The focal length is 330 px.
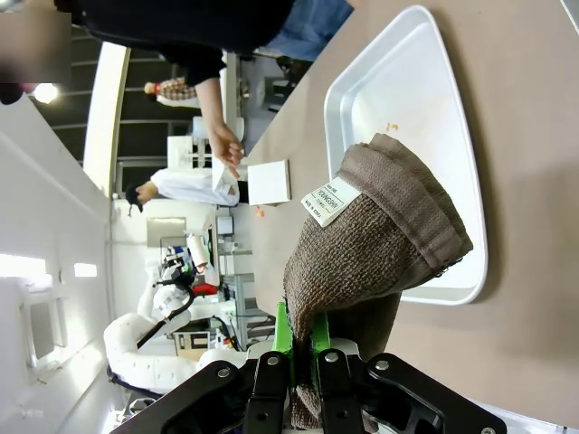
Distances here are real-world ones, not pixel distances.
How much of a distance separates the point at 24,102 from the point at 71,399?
2.944m

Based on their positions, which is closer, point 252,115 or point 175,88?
point 252,115

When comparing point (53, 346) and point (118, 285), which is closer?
point (53, 346)

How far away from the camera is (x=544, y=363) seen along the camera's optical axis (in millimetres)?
215

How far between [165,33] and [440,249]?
2.368 feet

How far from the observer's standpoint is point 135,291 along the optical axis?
17.922 feet

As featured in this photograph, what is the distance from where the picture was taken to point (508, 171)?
0.859ft

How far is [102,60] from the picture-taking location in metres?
4.954

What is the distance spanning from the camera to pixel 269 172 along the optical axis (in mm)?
862

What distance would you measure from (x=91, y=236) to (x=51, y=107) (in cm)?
262.5

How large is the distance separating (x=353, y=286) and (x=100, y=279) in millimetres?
5527

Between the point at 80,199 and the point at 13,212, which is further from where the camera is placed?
the point at 80,199

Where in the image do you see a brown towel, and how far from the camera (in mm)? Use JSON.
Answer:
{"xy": [380, 245], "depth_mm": 122}

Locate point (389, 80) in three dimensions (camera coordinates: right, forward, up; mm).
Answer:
(142, 427, 204)

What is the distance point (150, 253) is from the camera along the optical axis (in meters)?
5.666

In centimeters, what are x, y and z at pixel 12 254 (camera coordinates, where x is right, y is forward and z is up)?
(-223.4, 196.8, -25.2)

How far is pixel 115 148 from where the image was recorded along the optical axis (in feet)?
17.601

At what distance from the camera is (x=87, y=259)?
4.064m
